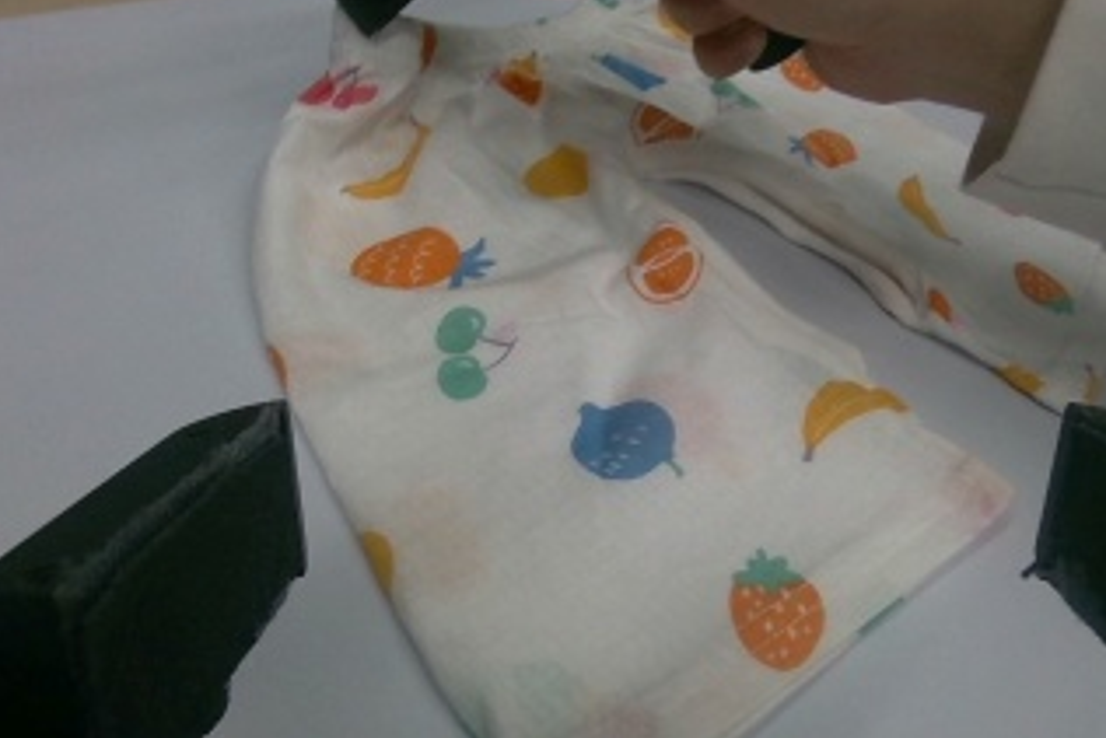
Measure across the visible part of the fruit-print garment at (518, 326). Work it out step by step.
Physical size ≈ 23.9 cm
Edge pixels: (272, 158), (907, 592)
Size in the image = √((907 − 272)² + (592 − 158)²) = 769 px
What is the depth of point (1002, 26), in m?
0.212
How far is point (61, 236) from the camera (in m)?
0.228
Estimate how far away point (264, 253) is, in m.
0.233
